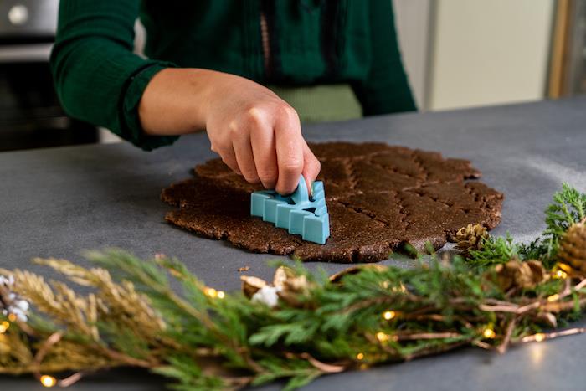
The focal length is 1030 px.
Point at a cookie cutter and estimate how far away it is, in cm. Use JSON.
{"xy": [295, 211], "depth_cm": 95.6}
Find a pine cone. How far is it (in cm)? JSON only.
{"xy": [520, 274], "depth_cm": 76.7}
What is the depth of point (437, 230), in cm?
96.3
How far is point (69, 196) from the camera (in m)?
1.080
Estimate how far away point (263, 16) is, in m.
1.407
